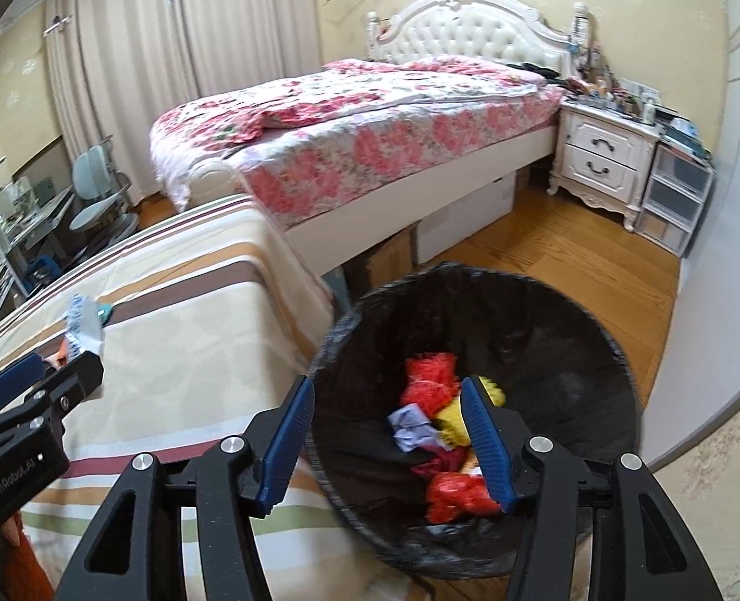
**Okay, point [616, 74] versus point [211, 186]: which one's closer to the camera?**
point [211, 186]

**How much distance separates the camera from point [520, 94]? (Unit: cm)**
97.7 centimetres

**how much deeper in the frame is point [645, 247] than point [245, 208]
(Unit: cm)**
79.8 centimetres

